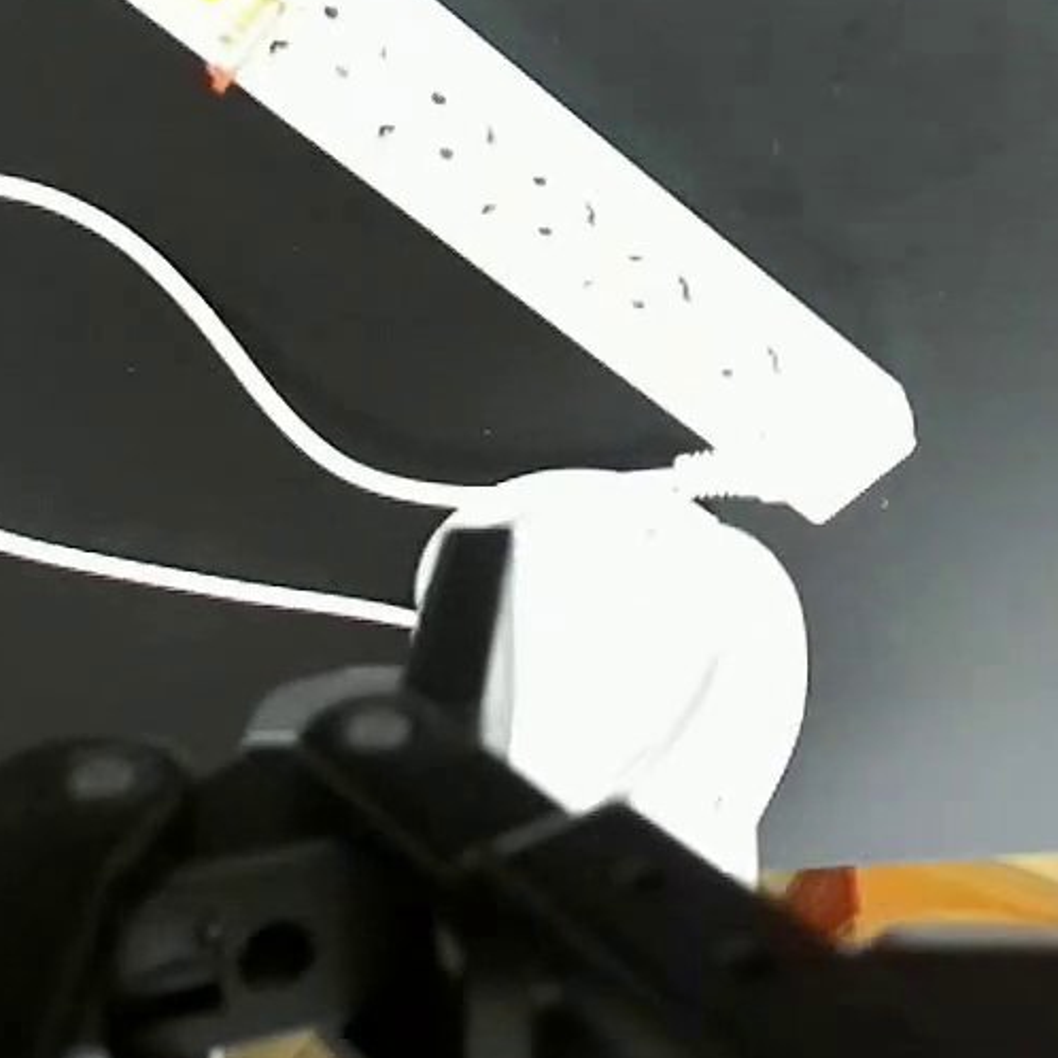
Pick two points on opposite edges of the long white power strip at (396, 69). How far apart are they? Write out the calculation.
Real size ≈ 5.9 cm
Edge pixels: (328, 152), (446, 9)
Apparent size = √((446 − 328)² + (152 − 9)²) = 185 px
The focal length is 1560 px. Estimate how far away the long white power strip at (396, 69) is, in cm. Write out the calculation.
Distance from the camera = focal length × real size ÷ apparent size = 1560 × 5.9 ÷ 185 = 49.8 cm
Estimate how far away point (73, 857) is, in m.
0.10
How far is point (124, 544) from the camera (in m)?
0.63
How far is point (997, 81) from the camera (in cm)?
51.6
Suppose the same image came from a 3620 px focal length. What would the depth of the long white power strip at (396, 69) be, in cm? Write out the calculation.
Distance from the camera = focal length × real size ÷ apparent size = 3620 × 5.9 ÷ 185 = 115.4 cm
